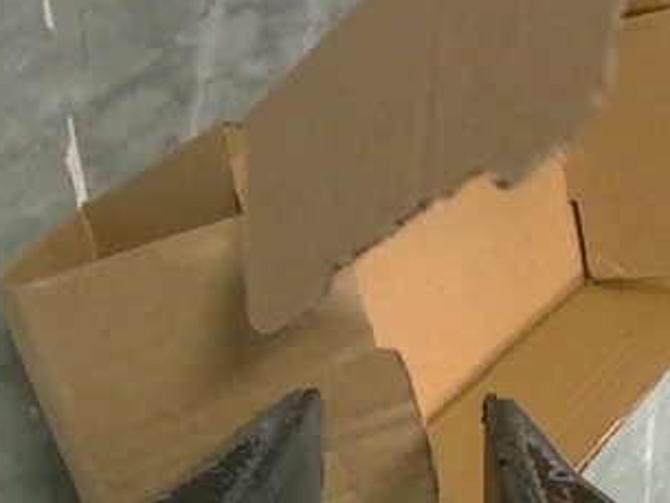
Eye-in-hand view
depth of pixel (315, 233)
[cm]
Roughly 11.8 cm.
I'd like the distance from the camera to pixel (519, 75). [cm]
Somewhere near 9.1 cm.
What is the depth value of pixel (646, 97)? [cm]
29.4 cm, roughly.
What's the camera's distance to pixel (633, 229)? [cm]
Roughly 31.0 cm from the viewpoint.
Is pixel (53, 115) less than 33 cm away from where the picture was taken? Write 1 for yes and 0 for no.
1
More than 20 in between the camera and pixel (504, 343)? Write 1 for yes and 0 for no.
0
